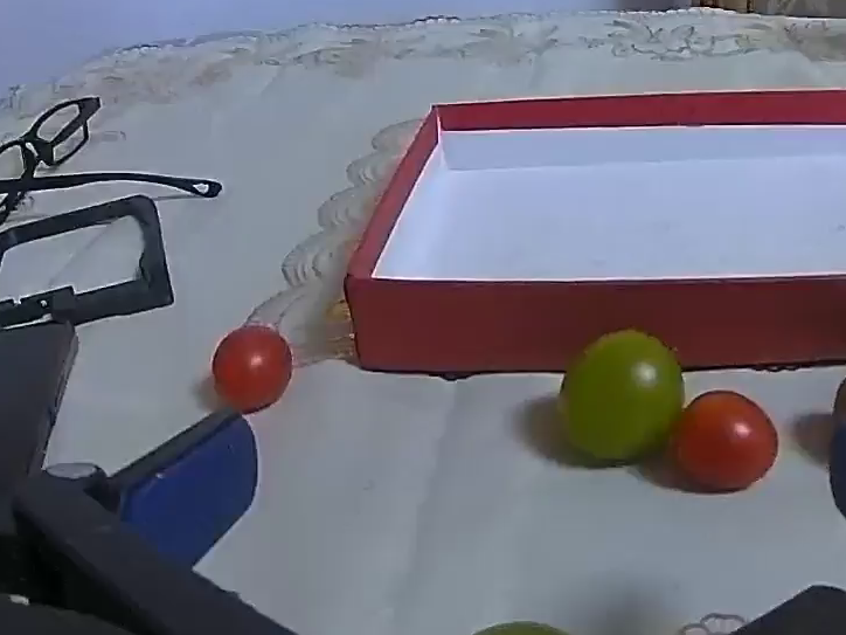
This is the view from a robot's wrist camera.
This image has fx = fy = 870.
is the green tomato near column 624, row 393 thinner than 0.06 m across
A. No
B. Yes
B
How much distance separates the camera from the red box near column 741, row 223?
A. 0.363 m
B. 0.232 m
C. 0.148 m
D. 0.094 m
A
